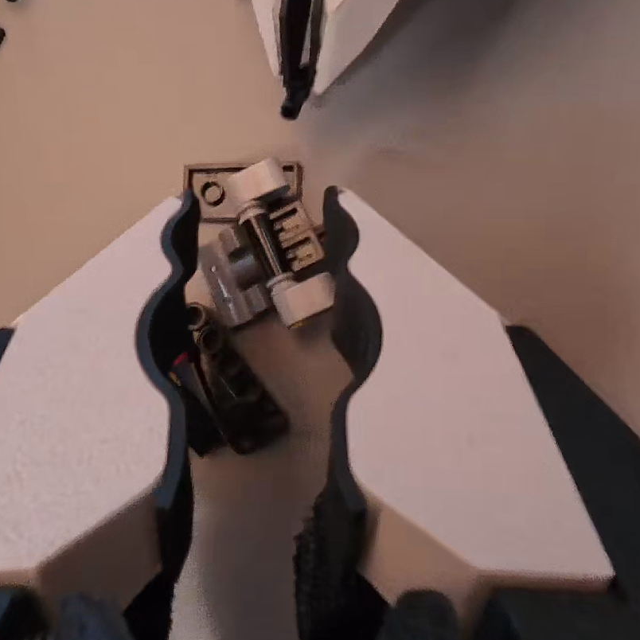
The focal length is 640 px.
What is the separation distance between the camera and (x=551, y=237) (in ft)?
0.542

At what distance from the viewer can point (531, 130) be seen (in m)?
0.169

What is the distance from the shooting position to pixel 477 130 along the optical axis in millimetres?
170

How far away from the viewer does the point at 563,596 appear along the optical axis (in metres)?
0.066

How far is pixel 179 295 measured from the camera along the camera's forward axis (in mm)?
102

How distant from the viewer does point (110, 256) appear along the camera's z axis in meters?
0.105
